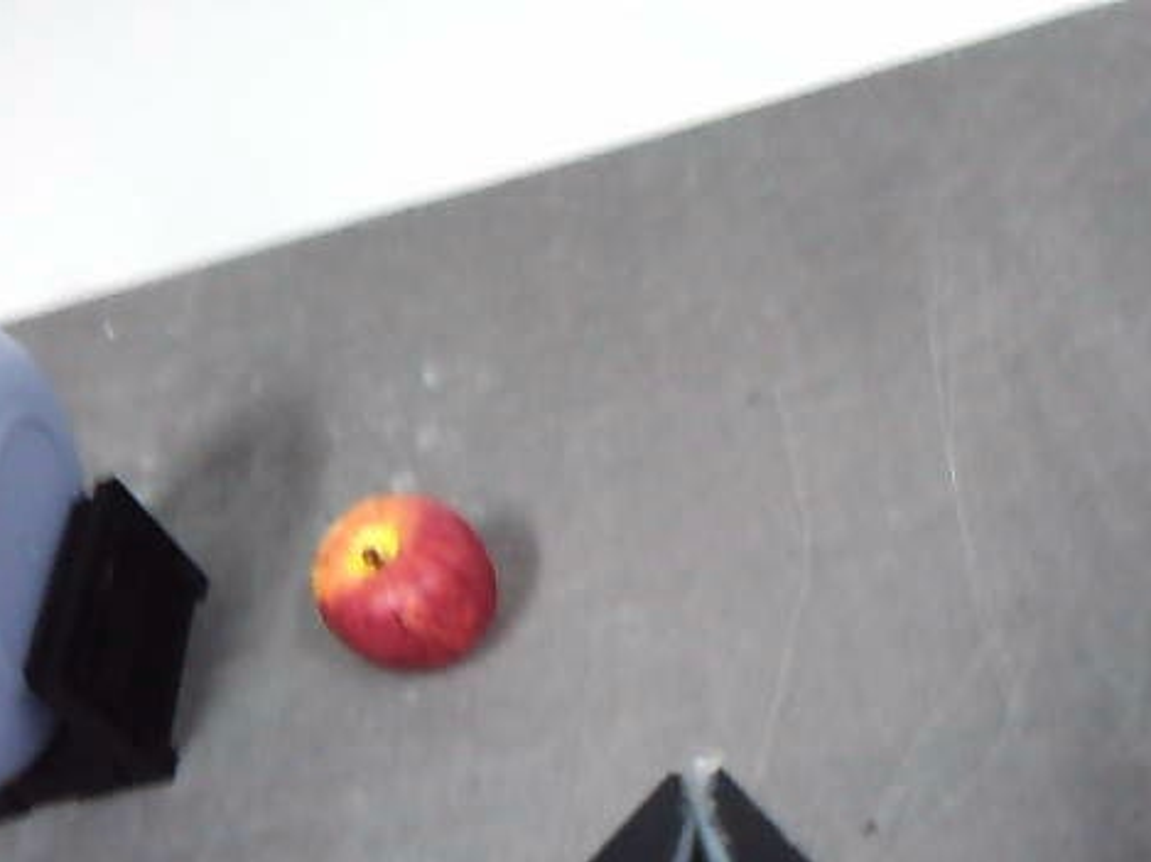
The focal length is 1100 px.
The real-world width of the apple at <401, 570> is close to 0.073 metres.
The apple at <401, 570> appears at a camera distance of 0.446 metres.
